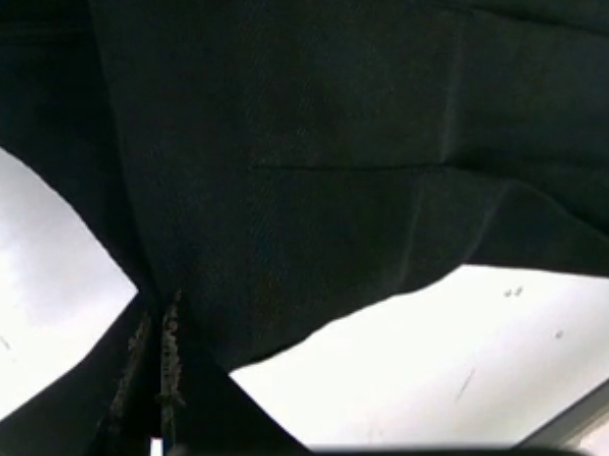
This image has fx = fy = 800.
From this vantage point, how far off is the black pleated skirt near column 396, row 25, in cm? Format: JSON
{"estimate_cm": 22.4}
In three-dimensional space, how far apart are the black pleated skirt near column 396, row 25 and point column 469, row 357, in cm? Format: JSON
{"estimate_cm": 16.4}
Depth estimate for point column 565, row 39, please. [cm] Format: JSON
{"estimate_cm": 25.8}
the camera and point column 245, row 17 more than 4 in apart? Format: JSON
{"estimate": true}
